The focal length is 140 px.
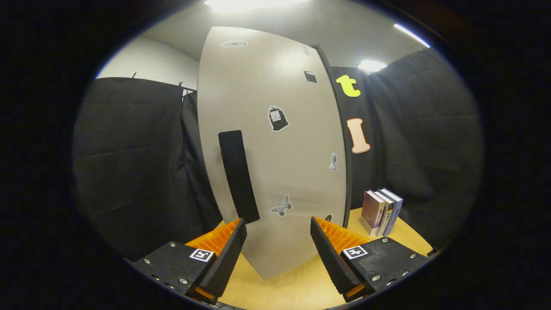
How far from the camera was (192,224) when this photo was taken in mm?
806

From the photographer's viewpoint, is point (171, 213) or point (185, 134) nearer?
point (171, 213)

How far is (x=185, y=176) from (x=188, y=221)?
0.413 metres

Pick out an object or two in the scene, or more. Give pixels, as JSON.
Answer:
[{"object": "tall light-grey cabinet door", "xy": [275, 141]}, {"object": "long black vertical handle", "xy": [237, 177]}, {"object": "wooden tabletop", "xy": [296, 289]}]

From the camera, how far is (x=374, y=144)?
35.86 inches

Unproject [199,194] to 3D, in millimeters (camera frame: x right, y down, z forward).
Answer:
(-633, 340, 921)

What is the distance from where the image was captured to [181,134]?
3.027 feet

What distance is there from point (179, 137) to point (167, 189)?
19.19 inches

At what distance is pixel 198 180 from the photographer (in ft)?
3.080

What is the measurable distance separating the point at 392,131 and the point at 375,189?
1.837 feet

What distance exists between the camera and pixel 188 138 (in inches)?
36.48

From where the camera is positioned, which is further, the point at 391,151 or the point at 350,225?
the point at 391,151

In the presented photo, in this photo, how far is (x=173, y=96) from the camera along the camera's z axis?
2.573 feet

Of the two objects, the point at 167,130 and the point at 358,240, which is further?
the point at 167,130

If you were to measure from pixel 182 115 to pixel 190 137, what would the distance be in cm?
25.0

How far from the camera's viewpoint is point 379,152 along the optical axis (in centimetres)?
90.3

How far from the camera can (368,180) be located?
938 millimetres

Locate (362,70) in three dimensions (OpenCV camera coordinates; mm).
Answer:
(776, -924, 861)
